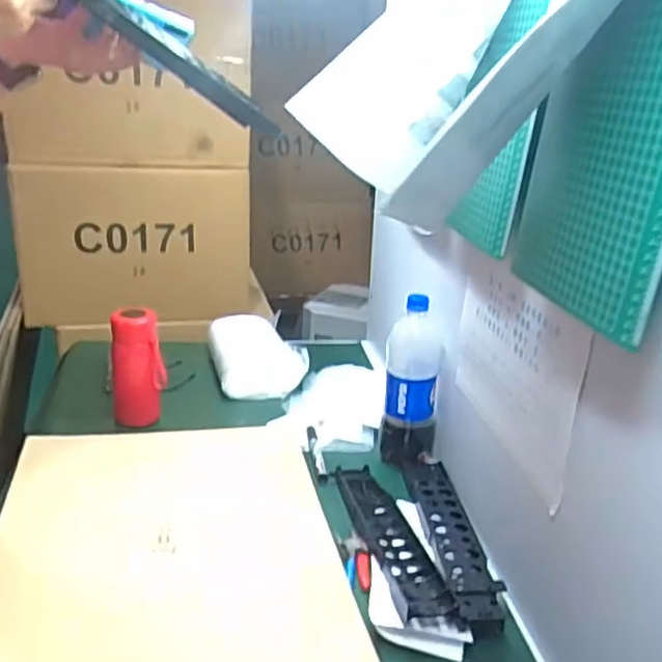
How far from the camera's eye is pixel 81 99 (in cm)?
132.4

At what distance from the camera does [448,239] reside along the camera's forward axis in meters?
0.93

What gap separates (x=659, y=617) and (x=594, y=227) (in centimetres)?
30.4

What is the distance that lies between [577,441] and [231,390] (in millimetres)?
671

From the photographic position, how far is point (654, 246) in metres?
0.46

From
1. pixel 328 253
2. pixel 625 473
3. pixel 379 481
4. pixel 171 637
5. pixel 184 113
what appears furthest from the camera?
pixel 328 253

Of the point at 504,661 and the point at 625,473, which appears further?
the point at 504,661

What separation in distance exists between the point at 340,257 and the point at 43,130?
1198 millimetres

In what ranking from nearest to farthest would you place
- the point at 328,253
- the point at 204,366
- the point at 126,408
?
the point at 126,408 < the point at 204,366 < the point at 328,253

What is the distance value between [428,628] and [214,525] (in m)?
0.27

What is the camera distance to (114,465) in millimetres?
875

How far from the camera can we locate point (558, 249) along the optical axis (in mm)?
582

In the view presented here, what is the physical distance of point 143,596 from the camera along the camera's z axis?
2.290ft

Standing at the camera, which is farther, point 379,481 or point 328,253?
point 328,253

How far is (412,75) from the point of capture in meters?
0.70

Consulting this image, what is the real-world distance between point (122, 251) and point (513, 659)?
1096 millimetres

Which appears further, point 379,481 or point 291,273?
point 291,273

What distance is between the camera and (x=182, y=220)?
143.9 cm

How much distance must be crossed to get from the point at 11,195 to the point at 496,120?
1123 mm

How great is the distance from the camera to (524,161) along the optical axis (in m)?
0.66

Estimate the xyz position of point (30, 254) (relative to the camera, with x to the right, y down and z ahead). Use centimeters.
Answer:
(-61.5, -15.6, 138.4)

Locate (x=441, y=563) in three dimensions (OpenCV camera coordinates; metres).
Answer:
(0.124, 0.262, 0.759)

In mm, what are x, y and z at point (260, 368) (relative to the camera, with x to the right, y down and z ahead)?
(-122, 66, 1182)
